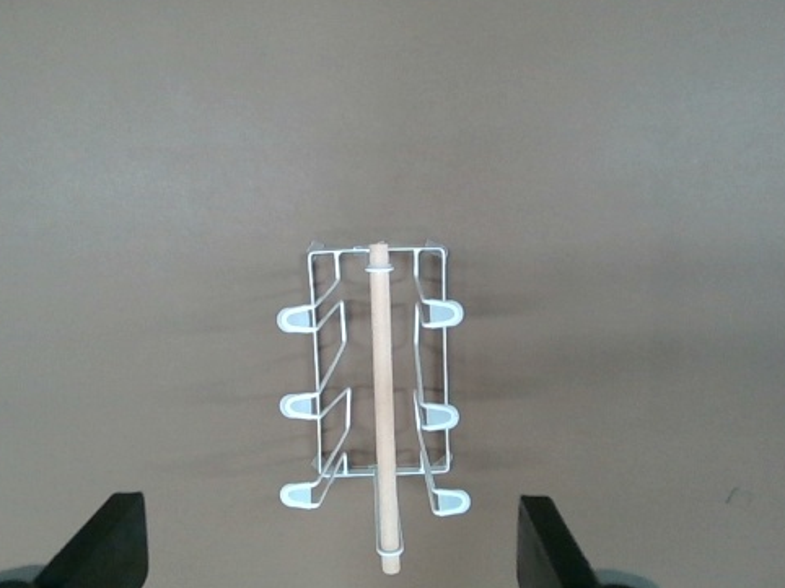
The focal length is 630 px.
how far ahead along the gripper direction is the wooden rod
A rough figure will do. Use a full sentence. Along the gripper's pointing direction, the wooden rod lies ahead of the fingertips by 29 centimeters.
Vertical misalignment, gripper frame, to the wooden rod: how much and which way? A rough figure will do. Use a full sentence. In the end effector frame, the vertical misalignment between the approach axis and the wooden rod is 7 centimeters up.
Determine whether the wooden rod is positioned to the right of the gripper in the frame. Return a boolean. true
